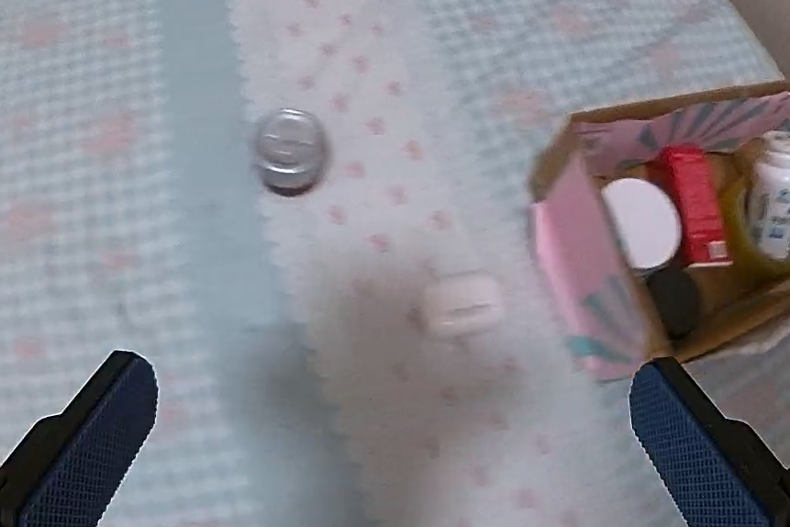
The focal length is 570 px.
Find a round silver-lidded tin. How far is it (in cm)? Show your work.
Position in the image: (291, 148)
Edges: (289, 108), (289, 194)
Size in pixels = 194 - 108 = 86 px
Physical size: about 6.2 cm
Depth = focal length * physical size / size in pixels = 570 * 6.2 / 86 = 41.1 cm
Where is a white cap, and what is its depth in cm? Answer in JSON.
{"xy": [648, 222], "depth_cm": 36.8}
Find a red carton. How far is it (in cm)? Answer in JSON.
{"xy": [683, 169], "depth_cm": 41.0}
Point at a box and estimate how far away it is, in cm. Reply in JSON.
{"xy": [617, 334], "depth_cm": 33.8}
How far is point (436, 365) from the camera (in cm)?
37.3
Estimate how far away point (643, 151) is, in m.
0.42
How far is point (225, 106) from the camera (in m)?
0.44
